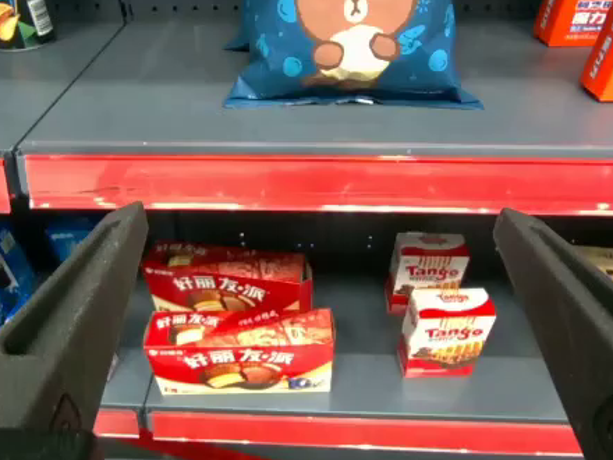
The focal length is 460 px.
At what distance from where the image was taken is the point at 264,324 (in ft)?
1.949

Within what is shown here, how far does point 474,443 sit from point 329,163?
0.527m

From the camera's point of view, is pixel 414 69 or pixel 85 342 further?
pixel 414 69

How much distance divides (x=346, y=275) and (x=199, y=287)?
27.0 centimetres

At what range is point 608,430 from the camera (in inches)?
3.25

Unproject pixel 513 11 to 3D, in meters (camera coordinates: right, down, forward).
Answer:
(0.253, -0.267, 0.567)

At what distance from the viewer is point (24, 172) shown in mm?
338

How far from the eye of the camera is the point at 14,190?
0.347 meters

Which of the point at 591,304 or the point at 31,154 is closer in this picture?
the point at 591,304

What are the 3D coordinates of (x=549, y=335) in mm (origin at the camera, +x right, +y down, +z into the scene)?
(53, 23, 101)

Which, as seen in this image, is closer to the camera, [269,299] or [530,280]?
[530,280]

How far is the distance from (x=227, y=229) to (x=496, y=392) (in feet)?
1.606

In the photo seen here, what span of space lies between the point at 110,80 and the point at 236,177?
18.9 centimetres

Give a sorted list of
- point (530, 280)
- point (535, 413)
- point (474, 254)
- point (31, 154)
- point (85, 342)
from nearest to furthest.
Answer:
1. point (85, 342)
2. point (530, 280)
3. point (31, 154)
4. point (535, 413)
5. point (474, 254)

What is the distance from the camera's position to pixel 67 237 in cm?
69.2

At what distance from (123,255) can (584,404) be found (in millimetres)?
101

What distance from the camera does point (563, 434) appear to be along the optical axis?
2.089 feet

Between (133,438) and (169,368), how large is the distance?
16.7 centimetres

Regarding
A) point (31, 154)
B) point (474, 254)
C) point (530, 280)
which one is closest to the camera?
point (530, 280)

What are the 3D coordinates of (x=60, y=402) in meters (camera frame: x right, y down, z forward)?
(-0.041, 0.029, 0.074)

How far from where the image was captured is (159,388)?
608 mm

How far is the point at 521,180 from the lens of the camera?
35.5 cm

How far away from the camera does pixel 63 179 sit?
0.340m
